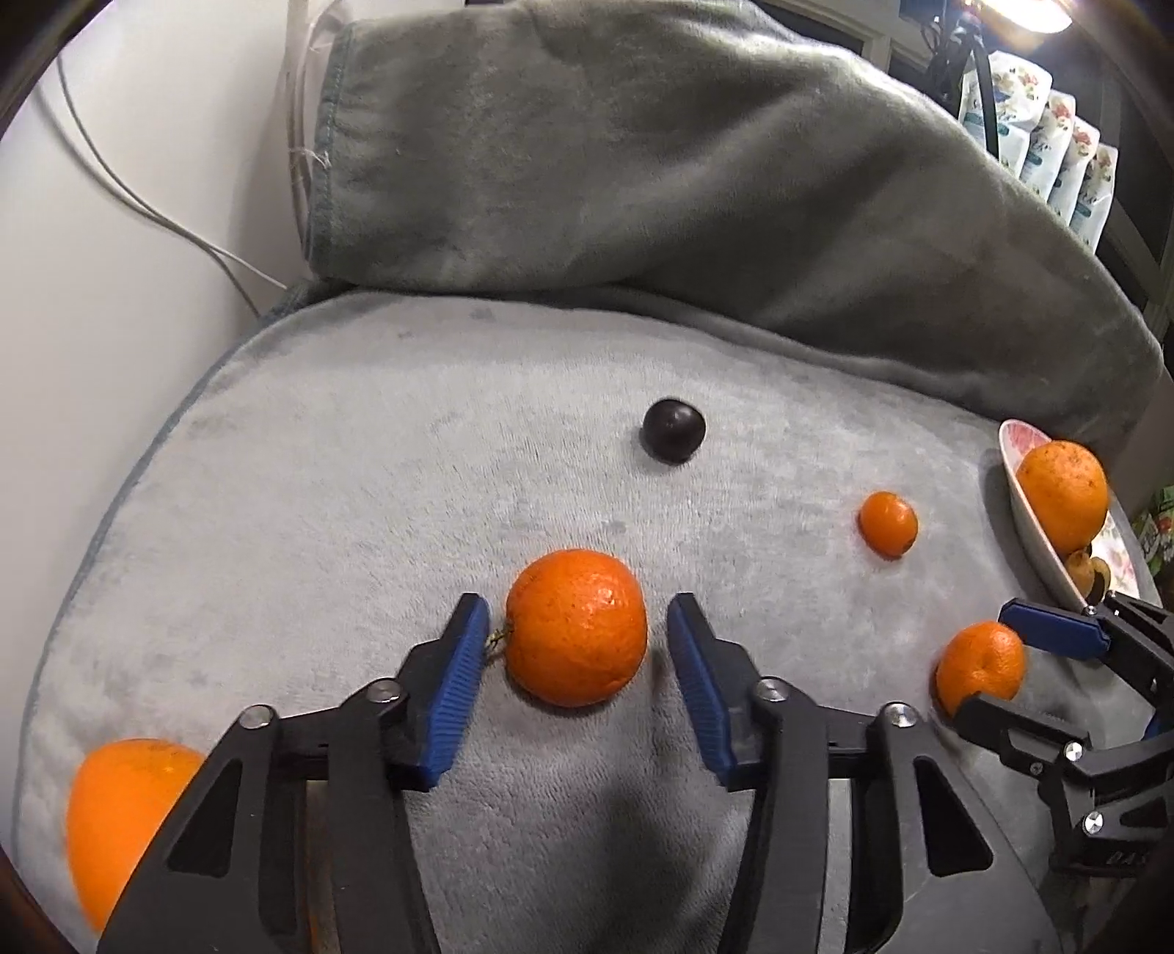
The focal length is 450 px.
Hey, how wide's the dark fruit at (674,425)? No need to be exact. 24 millimeters.
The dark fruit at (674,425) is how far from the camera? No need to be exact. 169 millimeters.
